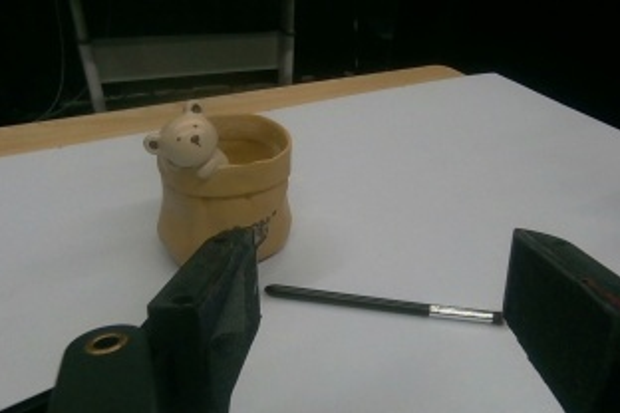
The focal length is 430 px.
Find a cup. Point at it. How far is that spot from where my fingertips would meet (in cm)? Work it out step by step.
Where the fingertips would meet: at (378, 267), depth: about 11.4 cm
Cup: at (225, 185), depth: about 23.6 cm
Ahead = object depth - fingertip depth = 23.6 - 11.4 = 12.2 cm
Right of the fingertips: about -7.4 cm
Down from the fingertips: about -3.7 cm
Straight-line distance = sqrt(ahead^2 + right^2 + down^2) = sqrt(12.2^2 + (-7.4)^2 + (-3.7)^2) = 14.7 cm
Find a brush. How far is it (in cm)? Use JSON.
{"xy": [382, 302], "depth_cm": 26.9}
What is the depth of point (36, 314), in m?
0.231
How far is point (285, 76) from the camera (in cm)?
183.9
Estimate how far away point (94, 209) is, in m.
0.308
